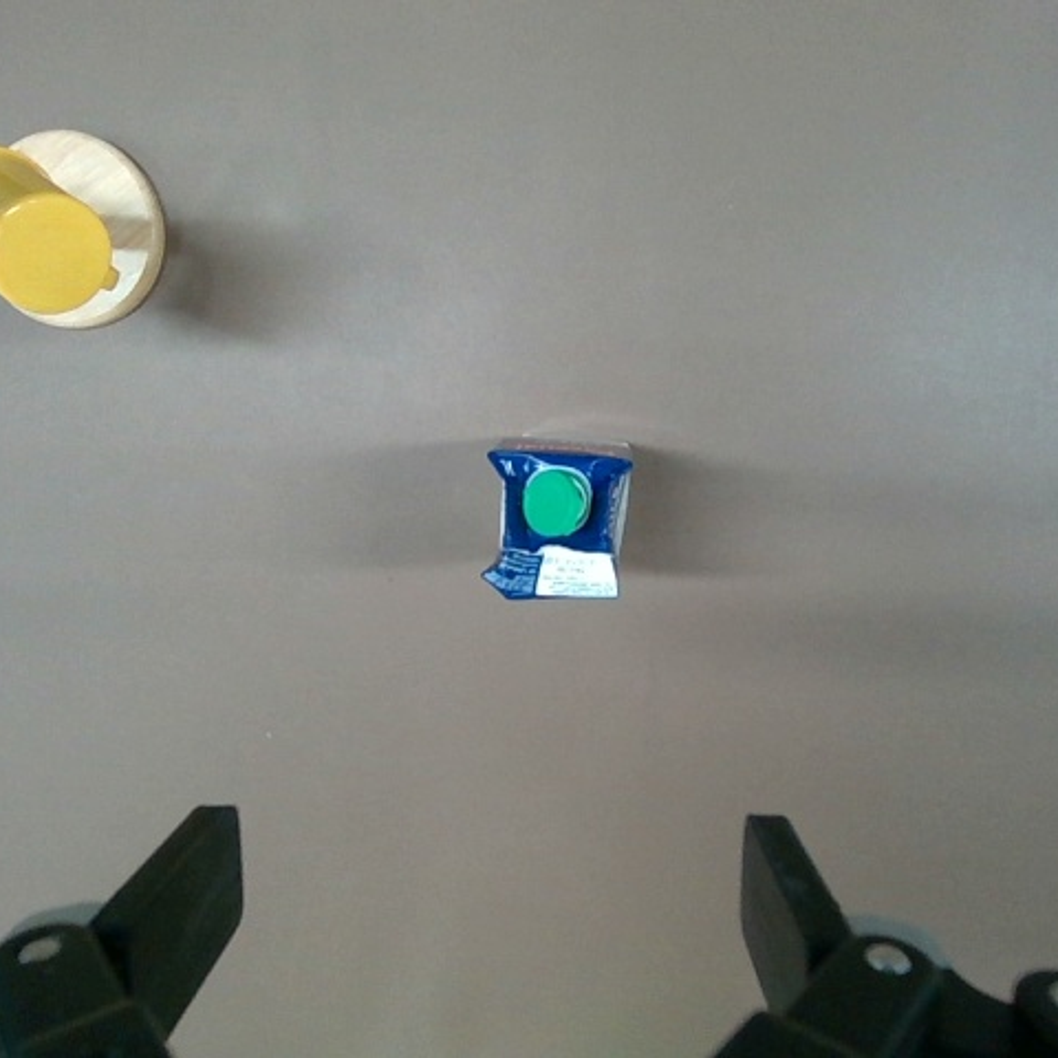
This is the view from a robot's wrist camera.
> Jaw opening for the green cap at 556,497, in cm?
A grasp on the green cap at 556,497 requires a jaw opening of about 3.1 centimeters.
